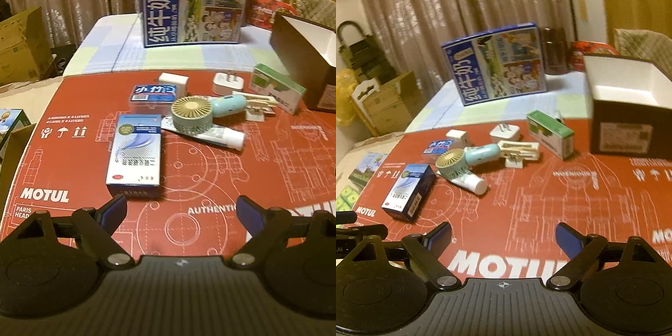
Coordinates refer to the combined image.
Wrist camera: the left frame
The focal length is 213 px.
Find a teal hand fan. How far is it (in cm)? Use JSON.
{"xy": [202, 112], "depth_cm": 31.0}
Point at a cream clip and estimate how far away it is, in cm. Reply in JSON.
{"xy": [259, 105], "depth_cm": 35.5}
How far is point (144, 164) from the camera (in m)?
0.255
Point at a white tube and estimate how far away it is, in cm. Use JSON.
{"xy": [216, 136], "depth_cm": 31.5}
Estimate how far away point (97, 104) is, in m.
0.385
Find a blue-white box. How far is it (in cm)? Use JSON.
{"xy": [135, 153], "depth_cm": 26.4}
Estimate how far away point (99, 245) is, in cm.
6.7
